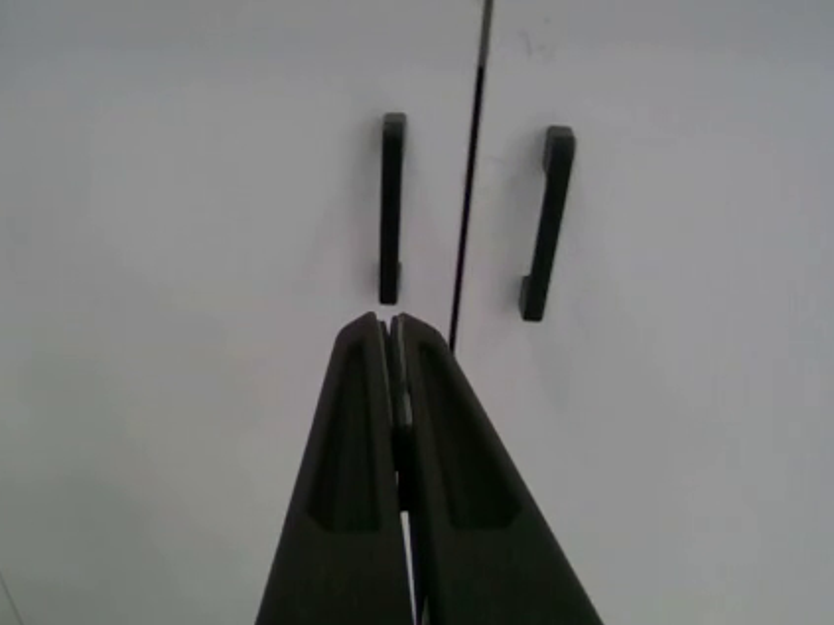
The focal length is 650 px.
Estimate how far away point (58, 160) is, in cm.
36.8
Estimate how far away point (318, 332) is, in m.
0.41
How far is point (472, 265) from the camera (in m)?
0.36
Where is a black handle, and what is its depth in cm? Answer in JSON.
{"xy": [558, 137], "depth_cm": 30.0}
